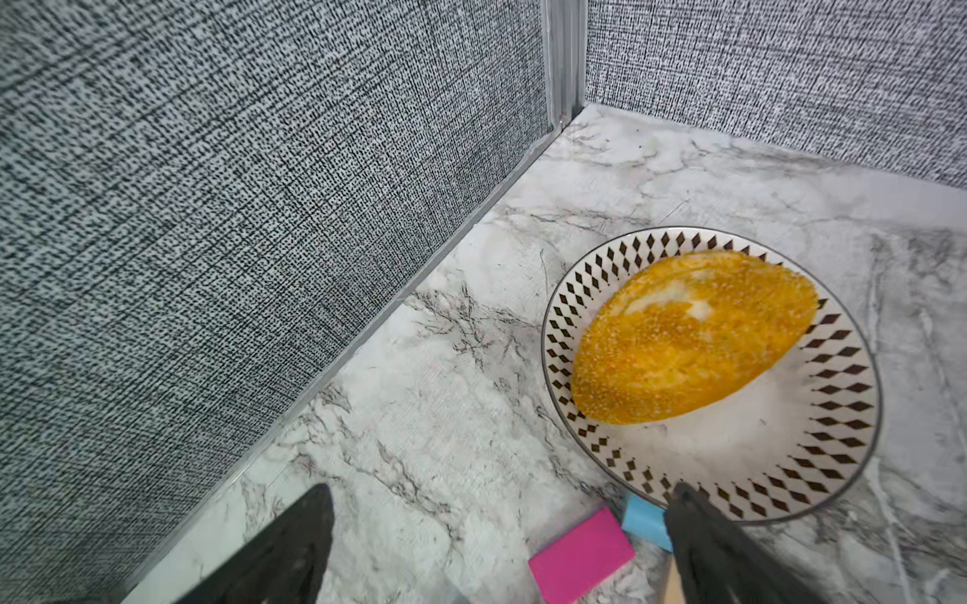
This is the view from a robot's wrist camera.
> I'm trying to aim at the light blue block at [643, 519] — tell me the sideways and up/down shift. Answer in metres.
right: 0.087 metres, down: 0.104 metres
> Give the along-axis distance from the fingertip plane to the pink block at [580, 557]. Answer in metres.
around 0.055 metres
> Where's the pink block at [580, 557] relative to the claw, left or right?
right
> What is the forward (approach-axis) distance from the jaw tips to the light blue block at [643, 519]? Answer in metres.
around 0.061 metres
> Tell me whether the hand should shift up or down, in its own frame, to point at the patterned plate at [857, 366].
down
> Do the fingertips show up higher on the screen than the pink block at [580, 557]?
yep
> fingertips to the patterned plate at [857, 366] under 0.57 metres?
yep
